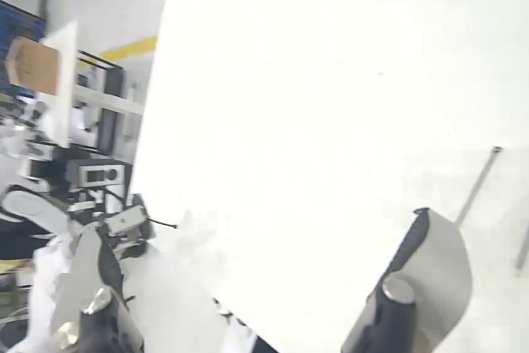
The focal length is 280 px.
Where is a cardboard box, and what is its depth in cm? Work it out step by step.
Pixel: (33, 64)
Opposite edges: (28, 88), (39, 42)
Span in pixels = √((39 - 28)² + (88 - 42)²) = 47 px
Real span ≈ 23.2 cm
Depth = focal length × real span / span in pixels = 280 × 23.2 / 47 = 138.2 cm
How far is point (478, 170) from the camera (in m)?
0.239
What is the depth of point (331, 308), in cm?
32.4
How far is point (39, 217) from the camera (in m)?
1.617
